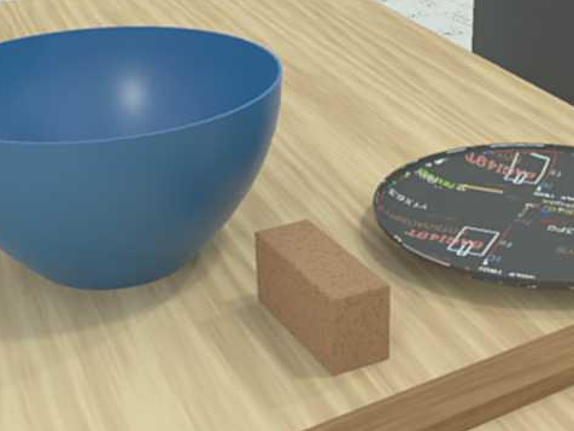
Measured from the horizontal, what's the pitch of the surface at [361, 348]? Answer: 90°
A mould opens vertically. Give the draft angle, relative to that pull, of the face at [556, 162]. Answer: 65°
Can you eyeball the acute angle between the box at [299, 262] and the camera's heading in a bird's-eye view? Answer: 26°
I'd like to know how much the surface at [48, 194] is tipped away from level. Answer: 78°
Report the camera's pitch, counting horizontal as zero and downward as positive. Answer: 25°
